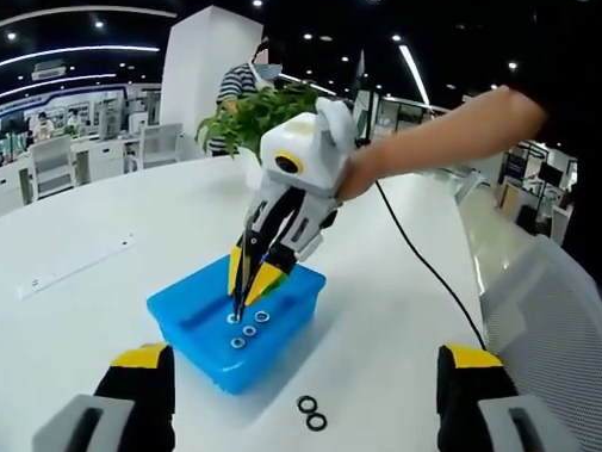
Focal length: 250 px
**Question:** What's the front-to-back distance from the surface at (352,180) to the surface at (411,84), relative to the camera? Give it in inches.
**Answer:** Approx. 168.8 inches.

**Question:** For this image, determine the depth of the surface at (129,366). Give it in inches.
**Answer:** Approx. 2.6 inches.

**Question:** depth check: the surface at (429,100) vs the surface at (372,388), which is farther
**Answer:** The surface at (429,100).

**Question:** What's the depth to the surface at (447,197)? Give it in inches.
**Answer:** Approx. 43.3 inches.

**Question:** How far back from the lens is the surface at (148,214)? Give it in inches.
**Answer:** Approx. 20.3 inches.

